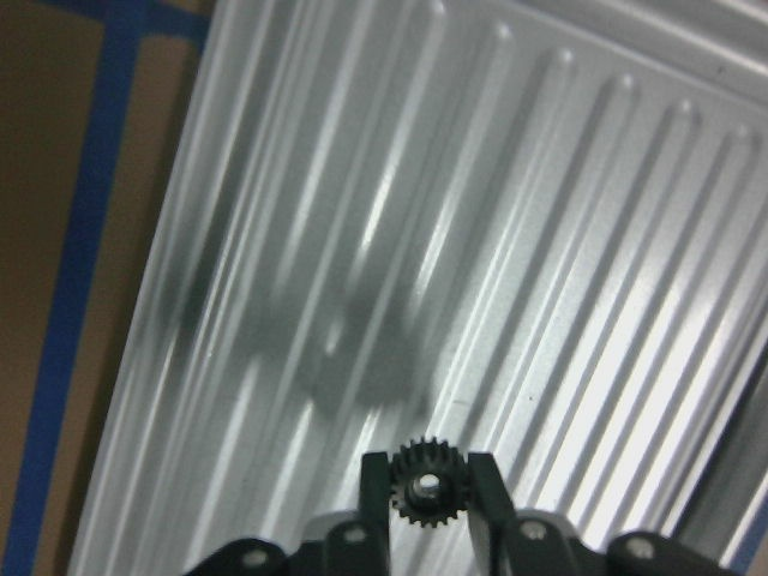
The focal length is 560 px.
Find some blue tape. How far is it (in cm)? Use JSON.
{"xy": [65, 324], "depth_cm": 16.6}
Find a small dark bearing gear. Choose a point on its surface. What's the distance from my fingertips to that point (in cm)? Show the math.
Where the fingertips would meet: pixel (427, 490), depth ≈ 16.0 cm
Small dark bearing gear: pixel (430, 480), depth ≈ 15.0 cm
Ahead = object depth − fingertip depth = 15.0 − 16.0 = -1.0 cm
Right of the fingertips ≈ 0.0 cm
Down from the fingertips ≈ -0.6 cm
Straight-line distance = √(ahead² + right² + down²) = √((-1.0)² + 0.0² + (-0.6)²) = 1.2 cm
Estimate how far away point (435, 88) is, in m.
0.16
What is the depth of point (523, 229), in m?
0.17
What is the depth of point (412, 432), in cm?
17.7
